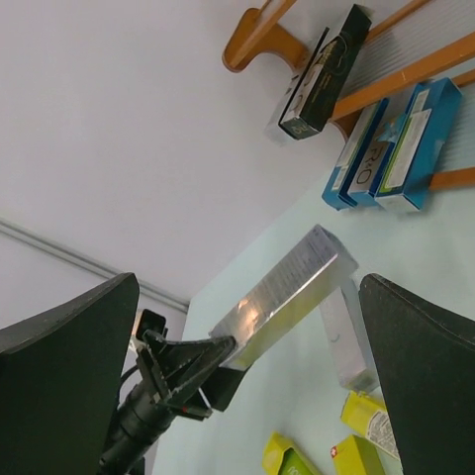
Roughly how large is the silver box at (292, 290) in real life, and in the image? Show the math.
Physical size ≈ 14.4 cm
Edge pixels: (236, 347), (341, 242)
Apparent size = sqrt((341 - 236)^2 + (347 - 242)^2) = 148 px
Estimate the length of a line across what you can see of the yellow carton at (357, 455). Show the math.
Physical size ≈ 4.7 cm
Edge pixels: (332, 455), (378, 455)
Apparent size = 378 - 332 = 46 px
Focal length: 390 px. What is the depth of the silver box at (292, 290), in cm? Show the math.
Distance from the camera = focal length * physical size / apparent size = 390 * 14.4 / 148 = 37.9 cm
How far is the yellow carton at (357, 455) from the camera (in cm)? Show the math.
Distance from the camera = focal length * physical size / apparent size = 390 * 4.7 / 46 = 39.8 cm
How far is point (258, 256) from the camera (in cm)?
89.0
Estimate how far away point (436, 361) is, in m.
0.09
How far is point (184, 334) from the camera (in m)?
1.06
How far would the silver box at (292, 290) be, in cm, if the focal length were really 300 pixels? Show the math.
Distance from the camera = focal length * physical size / apparent size = 300 * 14.4 / 148 = 29.2 cm
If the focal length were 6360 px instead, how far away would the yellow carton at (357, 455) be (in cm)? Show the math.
Distance from the camera = focal length * physical size / apparent size = 6360 * 4.7 / 46 = 649.8 cm
